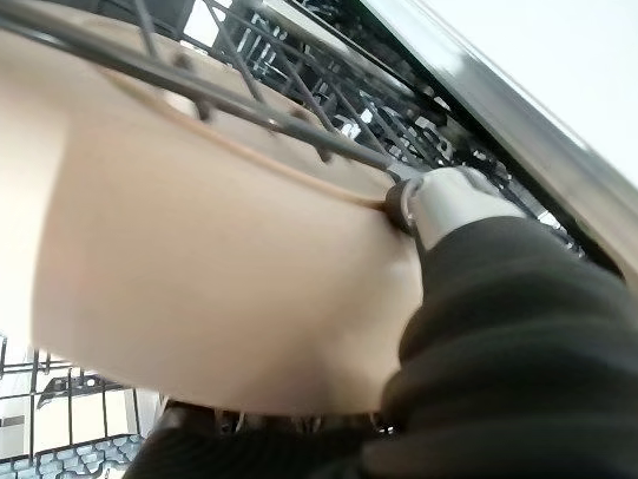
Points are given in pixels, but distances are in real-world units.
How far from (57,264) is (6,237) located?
1.1cm

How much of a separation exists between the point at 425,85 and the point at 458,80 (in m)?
0.030

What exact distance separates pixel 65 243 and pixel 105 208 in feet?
0.036

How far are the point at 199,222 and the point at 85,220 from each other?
2.3cm

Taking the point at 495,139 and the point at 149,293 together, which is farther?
the point at 495,139

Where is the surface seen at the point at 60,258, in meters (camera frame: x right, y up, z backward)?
(-0.054, -0.004, -0.073)

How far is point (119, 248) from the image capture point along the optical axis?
0.242 feet

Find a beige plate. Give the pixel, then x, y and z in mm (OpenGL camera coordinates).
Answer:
(188, 268), at (-29, -6, -77)

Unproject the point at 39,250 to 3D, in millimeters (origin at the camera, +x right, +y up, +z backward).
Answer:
(-57, -2, -72)

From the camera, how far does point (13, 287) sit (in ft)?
0.236

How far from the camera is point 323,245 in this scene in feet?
0.296

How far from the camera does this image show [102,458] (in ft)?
1.215

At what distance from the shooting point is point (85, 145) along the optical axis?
7.2 centimetres

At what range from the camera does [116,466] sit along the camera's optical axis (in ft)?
1.204

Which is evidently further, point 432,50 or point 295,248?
point 432,50

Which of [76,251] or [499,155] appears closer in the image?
[76,251]

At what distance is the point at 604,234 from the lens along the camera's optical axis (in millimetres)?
174

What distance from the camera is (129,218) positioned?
2.89 inches
